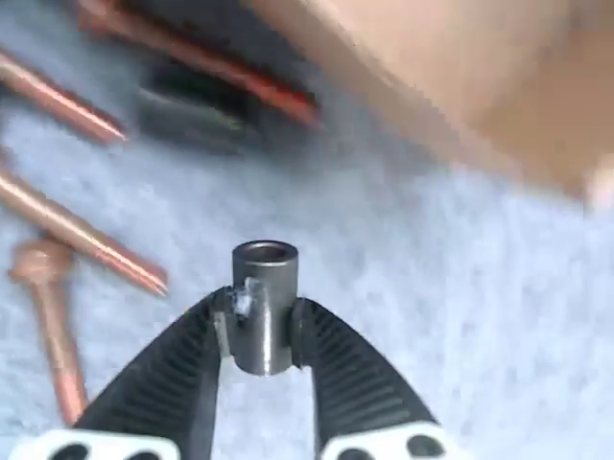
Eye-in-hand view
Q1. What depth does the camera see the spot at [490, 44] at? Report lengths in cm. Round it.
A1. 14 centimeters

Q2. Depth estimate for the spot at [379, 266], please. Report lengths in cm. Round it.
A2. 16 centimeters

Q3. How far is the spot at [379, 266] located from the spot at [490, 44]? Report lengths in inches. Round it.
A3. 3 inches

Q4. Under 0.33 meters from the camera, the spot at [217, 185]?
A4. yes

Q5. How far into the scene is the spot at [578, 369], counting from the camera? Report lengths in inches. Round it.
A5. 7 inches

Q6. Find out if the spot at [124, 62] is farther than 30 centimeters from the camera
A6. no

